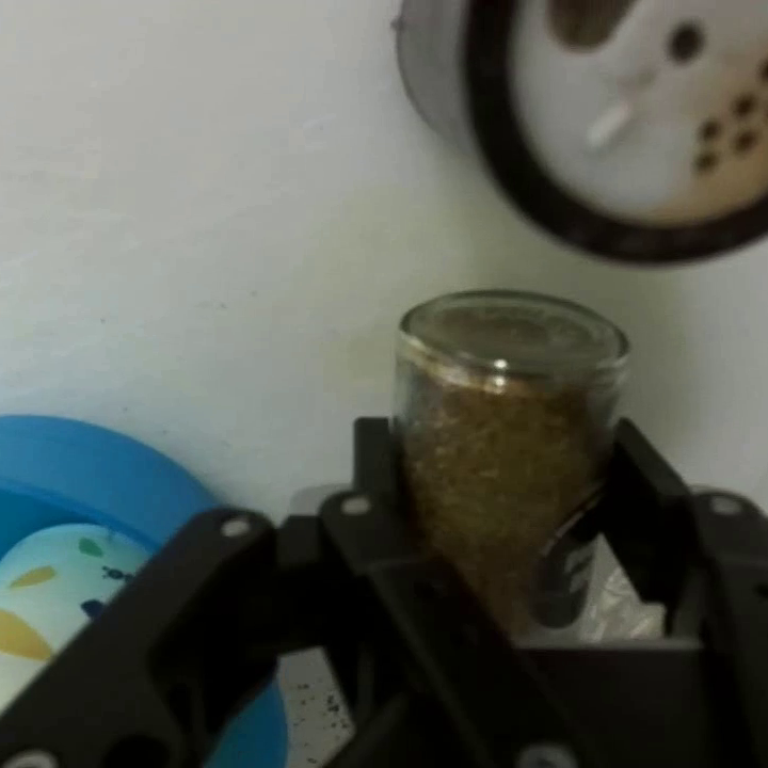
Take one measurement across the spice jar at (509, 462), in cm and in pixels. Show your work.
Real span ≈ 3.7 cm
Edges: (398, 443), (601, 479)
Span in pixels = sqrt((601 - 398)^2 + (479 - 443)^2) = 206 px
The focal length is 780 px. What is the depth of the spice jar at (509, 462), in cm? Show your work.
Depth = focal length * real span / span in pixels = 780 * 3.7 / 206 = 14.0 cm
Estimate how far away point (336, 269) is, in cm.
16.5
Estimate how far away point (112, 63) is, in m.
0.15
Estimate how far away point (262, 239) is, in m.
0.16
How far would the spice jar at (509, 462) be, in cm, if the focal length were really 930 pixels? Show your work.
Depth = focal length * real span / span in pixels = 930 * 3.7 / 206 = 16.7 cm
